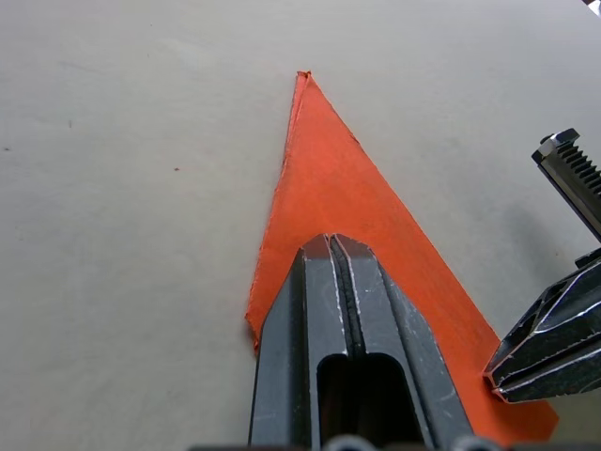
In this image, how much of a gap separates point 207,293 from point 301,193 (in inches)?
1.64

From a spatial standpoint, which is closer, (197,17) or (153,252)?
(153,252)

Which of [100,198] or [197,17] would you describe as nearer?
[100,198]

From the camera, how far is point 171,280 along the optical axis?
0.09 meters

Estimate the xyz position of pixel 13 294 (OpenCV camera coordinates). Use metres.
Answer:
(-0.063, 0.016, 0.080)

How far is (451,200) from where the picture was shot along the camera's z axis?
0.16 m

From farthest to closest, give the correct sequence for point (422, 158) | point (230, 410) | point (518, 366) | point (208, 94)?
point (422, 158) → point (208, 94) → point (518, 366) → point (230, 410)

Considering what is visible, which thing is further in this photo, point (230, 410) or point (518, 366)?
point (518, 366)

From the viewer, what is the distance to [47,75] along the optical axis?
0.372 ft

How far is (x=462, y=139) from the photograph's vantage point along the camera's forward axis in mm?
193

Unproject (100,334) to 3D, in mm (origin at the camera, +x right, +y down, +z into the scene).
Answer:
(-45, 25, 83)

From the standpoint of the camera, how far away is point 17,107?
0.340ft

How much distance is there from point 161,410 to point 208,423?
0.01 metres

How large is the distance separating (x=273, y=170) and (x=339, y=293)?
69 millimetres

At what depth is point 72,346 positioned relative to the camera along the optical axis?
8.0 centimetres

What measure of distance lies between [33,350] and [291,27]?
17.0cm

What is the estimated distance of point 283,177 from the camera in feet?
0.40

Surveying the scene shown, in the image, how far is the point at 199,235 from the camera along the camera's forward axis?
104mm

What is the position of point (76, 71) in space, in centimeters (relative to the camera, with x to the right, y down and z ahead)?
(-7.2, -4.9, 11.8)

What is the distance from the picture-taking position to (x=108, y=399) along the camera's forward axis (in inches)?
3.04

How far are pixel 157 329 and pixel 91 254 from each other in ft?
0.08

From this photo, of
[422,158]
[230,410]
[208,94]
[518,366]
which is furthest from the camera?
[422,158]
